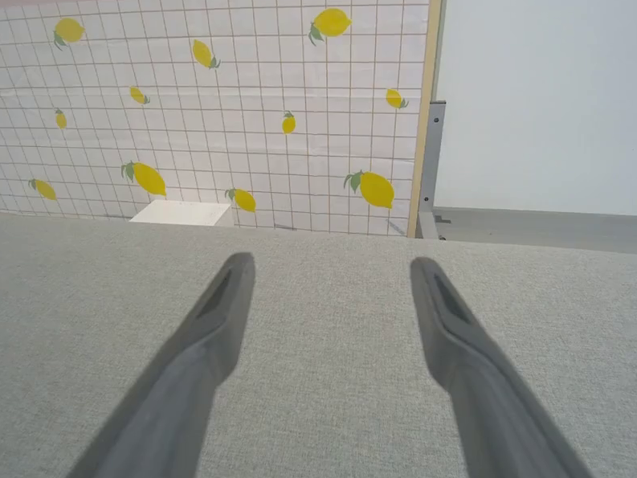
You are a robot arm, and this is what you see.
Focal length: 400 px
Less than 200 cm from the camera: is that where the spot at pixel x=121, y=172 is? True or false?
True.

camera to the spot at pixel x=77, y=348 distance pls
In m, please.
0.301 m or so.

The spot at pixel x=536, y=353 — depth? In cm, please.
Close to 29.0 cm.

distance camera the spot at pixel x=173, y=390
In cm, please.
7.1 cm, roughly.

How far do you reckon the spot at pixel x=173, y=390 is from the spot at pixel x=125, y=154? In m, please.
1.038 m or so.

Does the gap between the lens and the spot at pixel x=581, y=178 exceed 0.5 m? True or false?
True.

